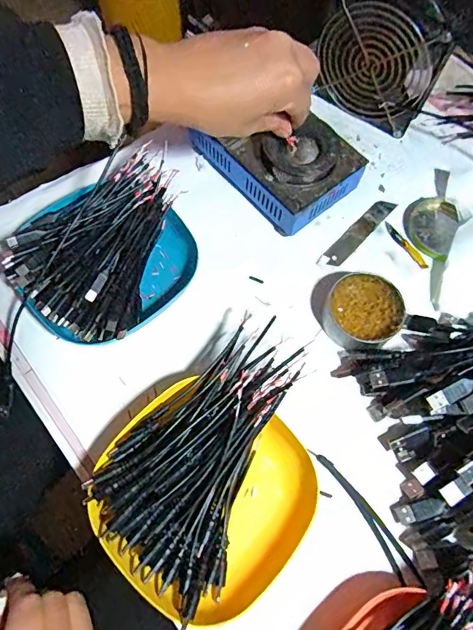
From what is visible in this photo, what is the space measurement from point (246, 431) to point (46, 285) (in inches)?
7.68

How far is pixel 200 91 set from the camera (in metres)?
0.295

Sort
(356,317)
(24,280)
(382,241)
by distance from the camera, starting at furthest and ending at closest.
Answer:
(382,241) > (356,317) > (24,280)

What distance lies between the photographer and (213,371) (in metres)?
0.329

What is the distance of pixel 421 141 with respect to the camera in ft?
1.551

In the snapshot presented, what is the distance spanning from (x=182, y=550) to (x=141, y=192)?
28.4 centimetres

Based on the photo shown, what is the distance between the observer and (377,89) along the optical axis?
443mm

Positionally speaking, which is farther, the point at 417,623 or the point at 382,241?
the point at 382,241

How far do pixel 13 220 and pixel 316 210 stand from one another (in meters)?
0.281

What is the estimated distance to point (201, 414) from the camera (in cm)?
31.0

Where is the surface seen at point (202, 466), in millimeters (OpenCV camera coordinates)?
(-23, 105, 308)

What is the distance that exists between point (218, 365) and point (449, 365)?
0.574ft

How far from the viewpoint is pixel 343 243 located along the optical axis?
41.8 cm

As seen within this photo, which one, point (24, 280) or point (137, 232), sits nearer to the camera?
point (24, 280)

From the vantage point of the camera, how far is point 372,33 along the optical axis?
0.407m

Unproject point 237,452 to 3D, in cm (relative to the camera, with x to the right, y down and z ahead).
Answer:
(0.1, 9.9, 31.5)

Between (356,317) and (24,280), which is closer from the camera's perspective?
(24,280)

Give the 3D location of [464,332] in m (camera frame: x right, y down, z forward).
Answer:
(0.183, 0.014, 0.354)

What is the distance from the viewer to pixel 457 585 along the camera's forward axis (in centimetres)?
27.1

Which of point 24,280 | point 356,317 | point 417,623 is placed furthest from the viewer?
point 356,317

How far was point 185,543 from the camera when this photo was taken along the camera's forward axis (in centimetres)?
29.3

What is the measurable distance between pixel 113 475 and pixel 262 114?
26.9 centimetres

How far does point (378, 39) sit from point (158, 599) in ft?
1.599
